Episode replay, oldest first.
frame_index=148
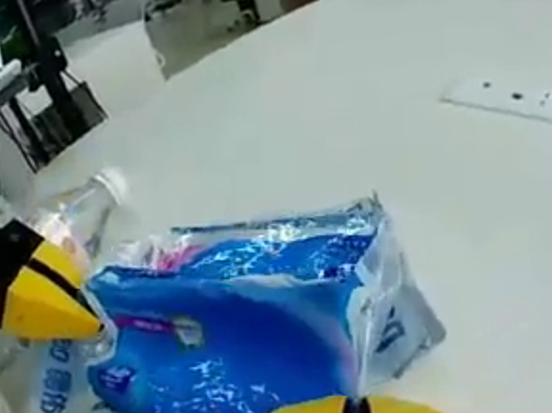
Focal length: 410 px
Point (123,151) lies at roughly 426 mm from the camera.
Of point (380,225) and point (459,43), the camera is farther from point (459,43).
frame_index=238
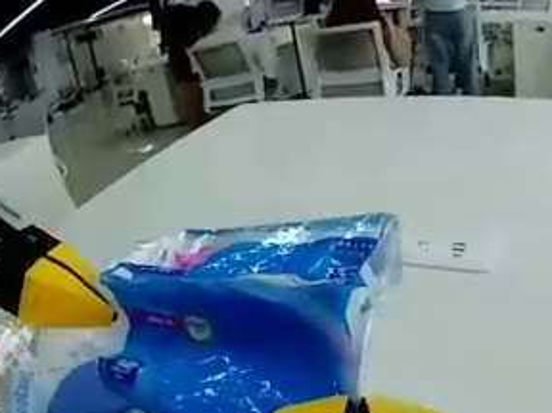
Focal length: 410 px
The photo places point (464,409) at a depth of 233 mm.
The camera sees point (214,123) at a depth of 1062 mm.
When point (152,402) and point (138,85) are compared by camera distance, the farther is point (138,85).
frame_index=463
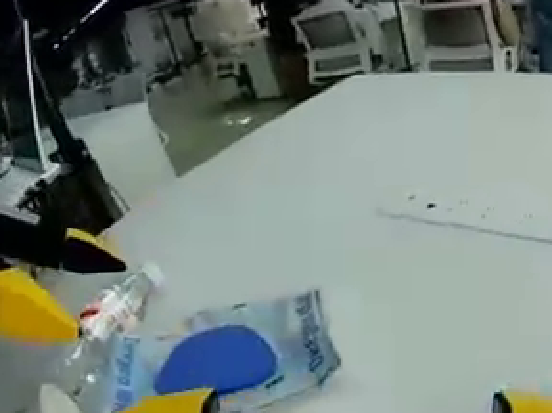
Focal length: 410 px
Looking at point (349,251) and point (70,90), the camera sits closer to point (349,251).
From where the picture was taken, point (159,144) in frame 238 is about 3747 mm away.
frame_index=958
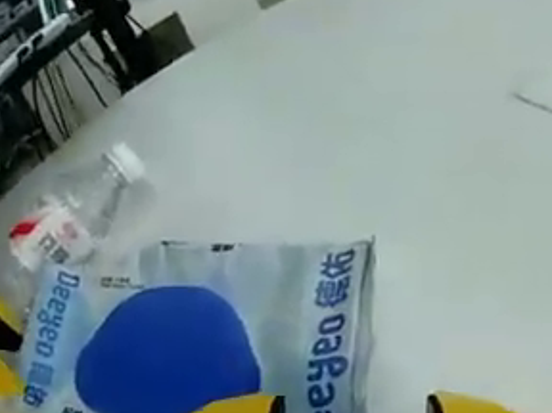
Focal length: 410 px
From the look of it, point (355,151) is 238 mm from the camera.
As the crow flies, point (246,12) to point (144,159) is 1757 mm.
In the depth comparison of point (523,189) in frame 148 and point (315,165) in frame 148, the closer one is point (523,189) in frame 148.
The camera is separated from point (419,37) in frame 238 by 2477 mm.
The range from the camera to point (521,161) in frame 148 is 219 mm.
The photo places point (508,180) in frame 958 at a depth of 176 mm.
